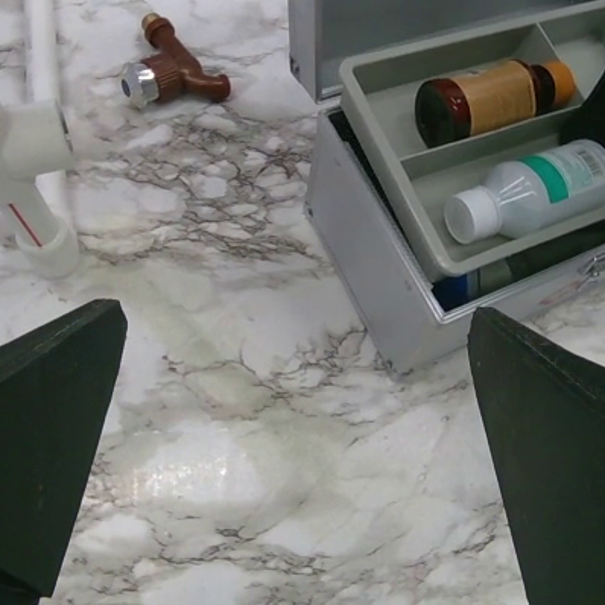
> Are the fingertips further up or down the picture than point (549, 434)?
up
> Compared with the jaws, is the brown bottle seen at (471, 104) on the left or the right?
right
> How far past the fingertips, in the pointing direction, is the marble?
~0.055 meters
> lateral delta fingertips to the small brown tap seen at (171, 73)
left by 0.116 meters
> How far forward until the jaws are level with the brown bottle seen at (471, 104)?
~0.205 meters
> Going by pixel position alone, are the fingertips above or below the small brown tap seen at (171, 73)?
below
